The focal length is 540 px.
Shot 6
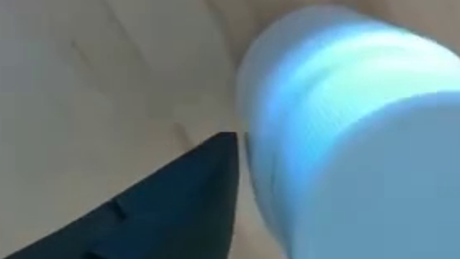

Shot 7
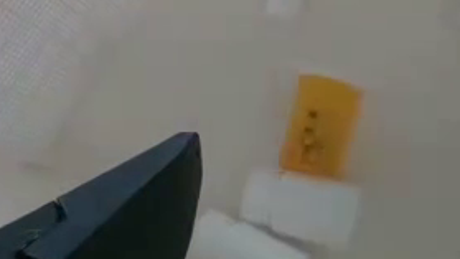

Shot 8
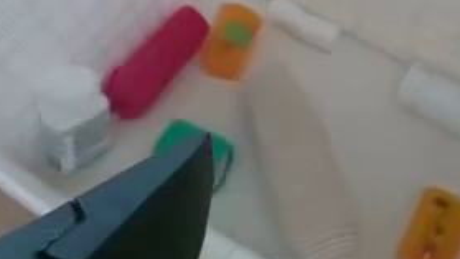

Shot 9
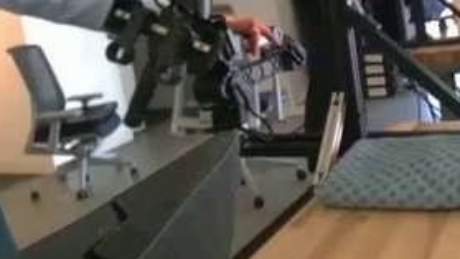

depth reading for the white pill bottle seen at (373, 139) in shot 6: 6.5 cm
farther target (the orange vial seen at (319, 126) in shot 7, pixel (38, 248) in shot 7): the orange vial seen at (319, 126) in shot 7
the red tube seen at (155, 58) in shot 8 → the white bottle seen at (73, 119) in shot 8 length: 9.0 cm
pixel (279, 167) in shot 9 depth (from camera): 88.6 cm
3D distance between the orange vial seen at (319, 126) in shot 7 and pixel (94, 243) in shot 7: 29.7 cm
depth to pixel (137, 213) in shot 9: 7.5 cm
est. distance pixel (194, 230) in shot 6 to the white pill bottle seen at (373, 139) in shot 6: 3.1 cm
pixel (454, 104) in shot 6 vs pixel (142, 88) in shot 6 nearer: pixel (454, 104) in shot 6
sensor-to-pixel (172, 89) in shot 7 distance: 39.8 cm
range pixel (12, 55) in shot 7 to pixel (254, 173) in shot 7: 16.1 cm
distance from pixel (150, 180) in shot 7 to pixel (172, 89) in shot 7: 31.5 cm
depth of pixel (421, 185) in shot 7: 33.2 cm
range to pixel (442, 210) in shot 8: 39.6 cm
